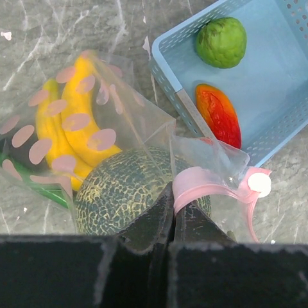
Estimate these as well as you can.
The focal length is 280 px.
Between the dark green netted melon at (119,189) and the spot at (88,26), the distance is 28 cm.
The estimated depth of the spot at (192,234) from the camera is 8 cm.
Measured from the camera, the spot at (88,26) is 40 cm away.
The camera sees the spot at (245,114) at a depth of 45 cm.
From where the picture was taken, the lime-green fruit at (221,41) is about 37 cm away.
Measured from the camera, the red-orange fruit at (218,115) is 39 cm away.
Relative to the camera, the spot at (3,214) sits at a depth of 37 cm.
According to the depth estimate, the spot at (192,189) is 12 cm from the camera.
